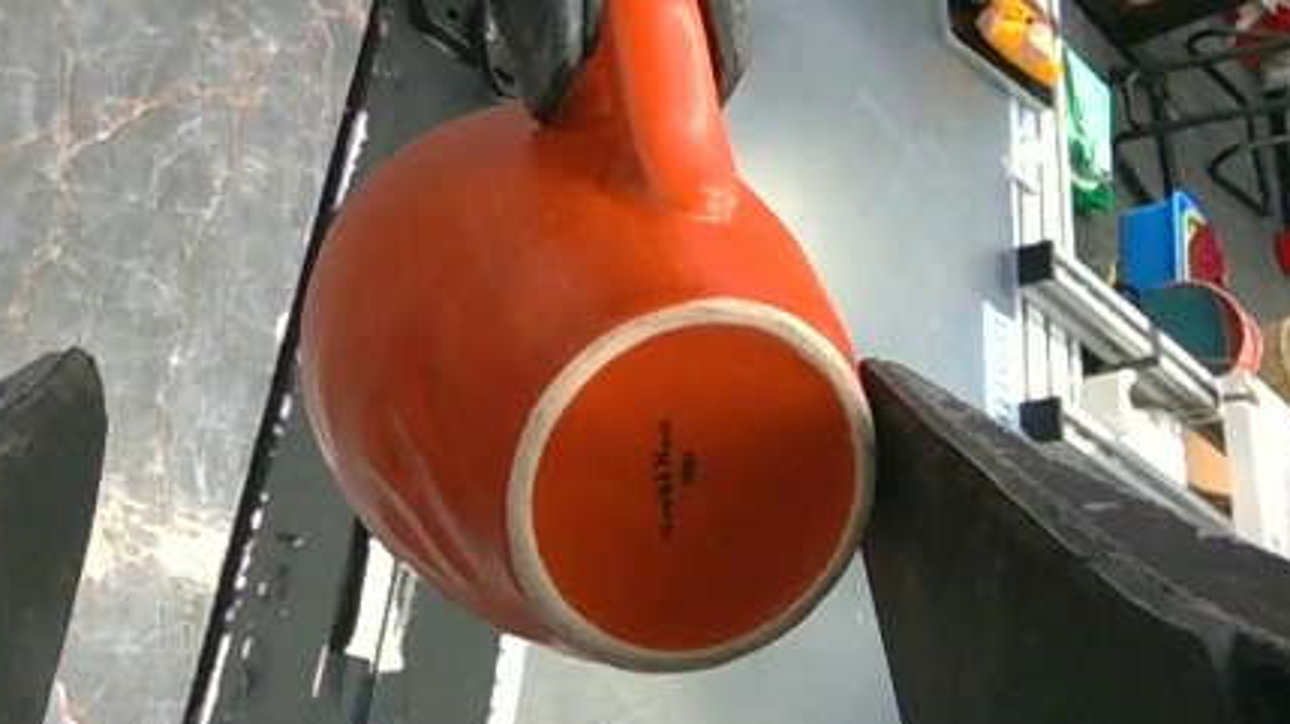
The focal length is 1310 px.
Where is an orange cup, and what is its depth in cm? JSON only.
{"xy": [575, 365], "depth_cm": 12.3}
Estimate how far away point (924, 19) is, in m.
0.884
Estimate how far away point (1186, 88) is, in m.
3.248
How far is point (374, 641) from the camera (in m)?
0.455
